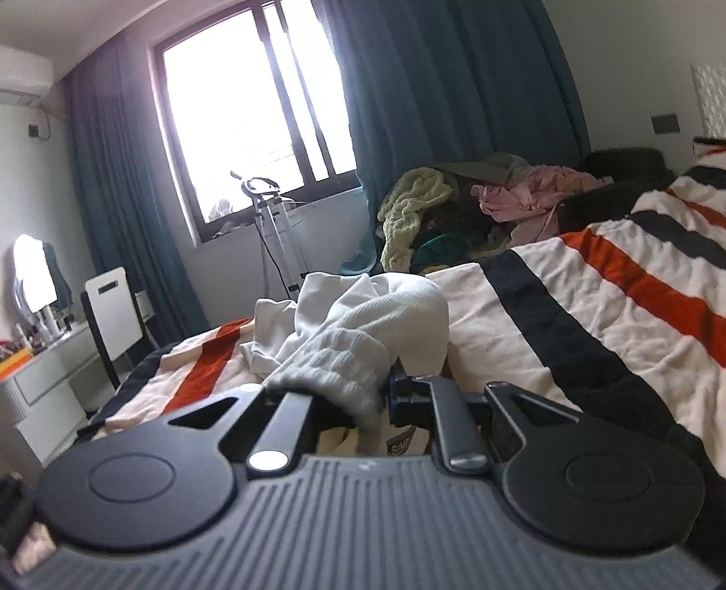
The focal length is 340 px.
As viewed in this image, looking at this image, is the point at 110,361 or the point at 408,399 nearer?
the point at 408,399

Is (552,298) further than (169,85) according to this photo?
No

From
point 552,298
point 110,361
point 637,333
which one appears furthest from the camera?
point 110,361

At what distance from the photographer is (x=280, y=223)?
5.795 ft

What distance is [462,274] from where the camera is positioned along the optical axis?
0.672 metres

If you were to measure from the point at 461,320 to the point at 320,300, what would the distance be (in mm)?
264

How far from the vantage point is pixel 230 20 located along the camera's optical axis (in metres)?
1.589

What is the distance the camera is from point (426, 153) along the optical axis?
162.0 centimetres

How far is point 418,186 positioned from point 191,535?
5.135 ft

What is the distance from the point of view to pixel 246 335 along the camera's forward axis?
0.705 meters

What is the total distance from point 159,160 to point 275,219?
911 millimetres

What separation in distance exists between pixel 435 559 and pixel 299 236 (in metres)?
1.861

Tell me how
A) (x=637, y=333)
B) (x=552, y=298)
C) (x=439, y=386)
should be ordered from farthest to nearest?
(x=552, y=298)
(x=637, y=333)
(x=439, y=386)

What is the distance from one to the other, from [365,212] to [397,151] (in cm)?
36.0

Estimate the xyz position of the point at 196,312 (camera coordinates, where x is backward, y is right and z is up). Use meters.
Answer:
(-1.975, -1.043, -0.116)

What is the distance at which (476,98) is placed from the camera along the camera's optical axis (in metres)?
1.533

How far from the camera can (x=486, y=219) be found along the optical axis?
1.302 m

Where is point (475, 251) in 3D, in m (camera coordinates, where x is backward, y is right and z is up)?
(-1.296, 0.440, 0.172)

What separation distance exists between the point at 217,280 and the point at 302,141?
37.99 inches

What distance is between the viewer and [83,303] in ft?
3.612

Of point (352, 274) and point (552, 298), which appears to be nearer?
point (552, 298)

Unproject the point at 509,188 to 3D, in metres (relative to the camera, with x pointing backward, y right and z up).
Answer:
(-1.317, 0.620, 0.450)

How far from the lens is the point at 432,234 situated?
134.2 centimetres
